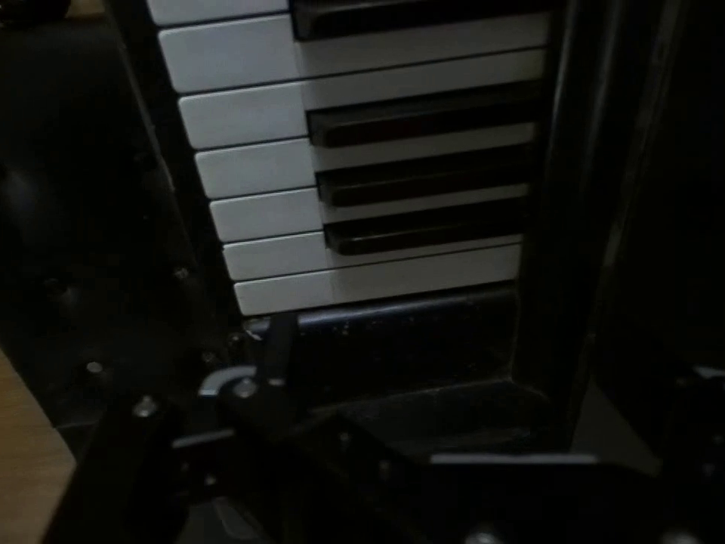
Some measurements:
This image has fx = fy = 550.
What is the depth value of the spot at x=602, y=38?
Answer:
about 0.193 m
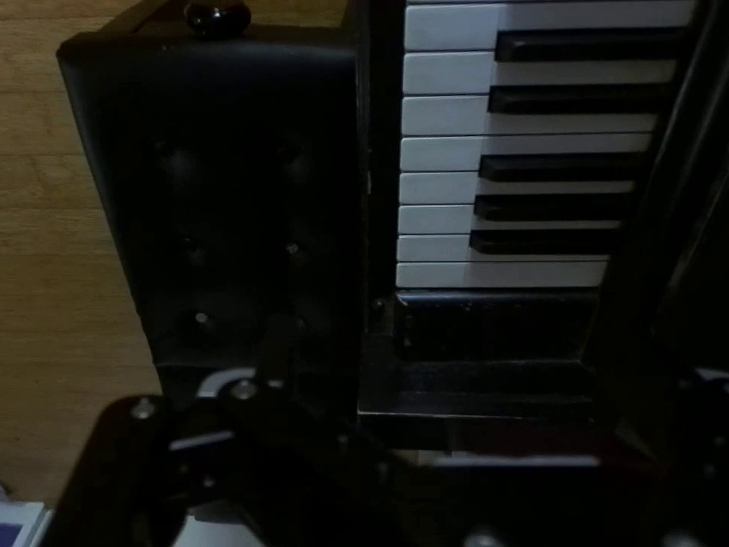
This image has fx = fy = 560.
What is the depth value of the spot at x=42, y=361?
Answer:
about 1.590 m
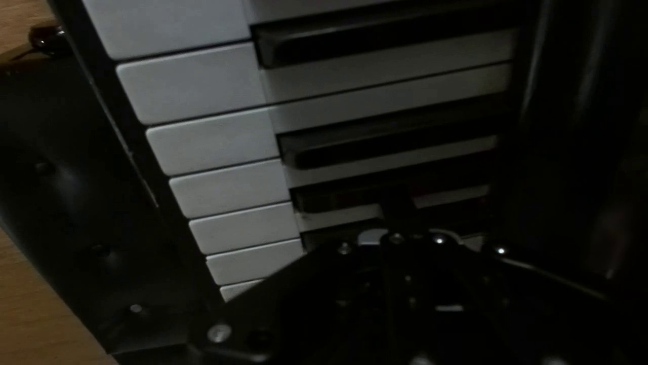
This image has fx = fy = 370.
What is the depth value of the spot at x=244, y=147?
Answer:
about 0.152 m
